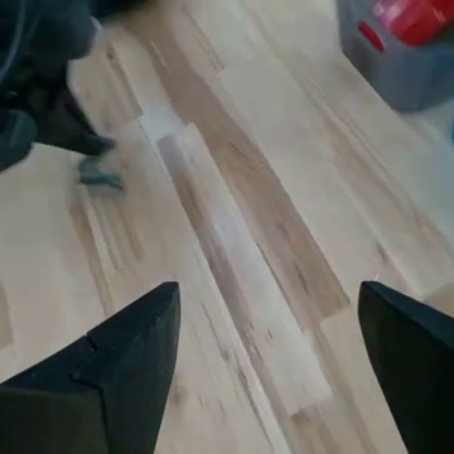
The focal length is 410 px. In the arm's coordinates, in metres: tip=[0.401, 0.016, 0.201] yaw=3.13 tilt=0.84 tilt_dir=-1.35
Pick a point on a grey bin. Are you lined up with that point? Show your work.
Grey bin: pixel (410, 73)
Where the gripper would land if it went straight down: (327, 376)
Gap right in the image ≈ 0.089 m
Gap up in the image ≈ 0.221 m
Image right, in the arm's axes = (cos(yaw), sin(yaw)) = (cos(3.13), sin(3.13)) = (-1.000, 0.012)
Image up, in the arm's axes = (-sin(yaw), cos(yaw)) = (-0.012, -1.000)
Move = gap right * image right + gap up * image up = 0.089 * (-1.000, 0.012) + 0.221 * (-0.012, -1.000) = (-0.092, -0.220) m
Goal = tip + move = (0.401, 0.016) + (-0.092, -0.220) = (0.309, -0.204) m
Length of the move = sqrt((-0.092)^2 + (-0.220)^2) = 0.238 m
Lined up (within 0.02 m)? 0.238 >= 0.02, so no
